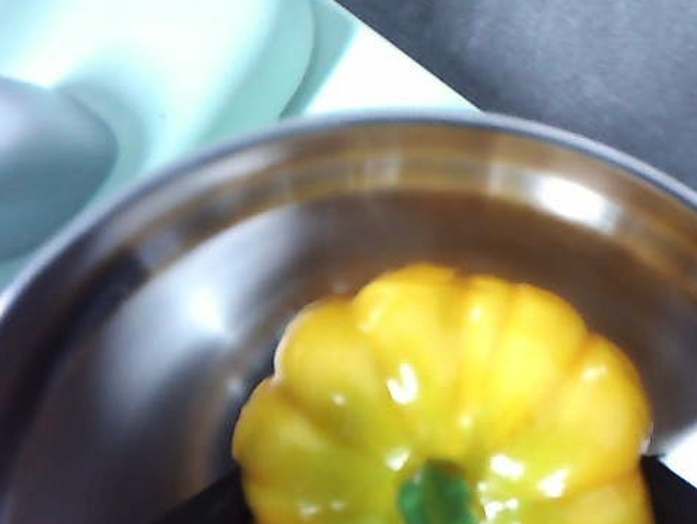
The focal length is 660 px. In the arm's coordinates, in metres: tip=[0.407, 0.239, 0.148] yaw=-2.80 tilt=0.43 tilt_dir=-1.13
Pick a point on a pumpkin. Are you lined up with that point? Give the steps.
Pumpkin: at (445, 466)
Where the gripper would land: (449, 484)
Gap right in the picture ≈ 0.000 m
Gap up in the picture ≈ 0.007 m
Picture right, in the arm's axes = (cos(yaw), sin(yaw)) = (cos(-2.80), sin(-2.80)) = (-0.942, -0.335)
Picture up, in the arm's axes = (-sin(yaw), cos(yaw)) = (0.335, -0.942)
Move = gap right × picture right + gap up × picture up = 0.000 × (-0.942, -0.335) + 0.007 × (0.335, -0.942) = (0.002, -0.007) m
Goal = tip + move = (0.407, 0.239) + (0.002, -0.007) = (0.409, 0.232) m
Distance to move = √(0.002² + (-0.007)²) = 0.007 m
Lined up (within 0.02 m)? 0.007 < 0.02, so yes
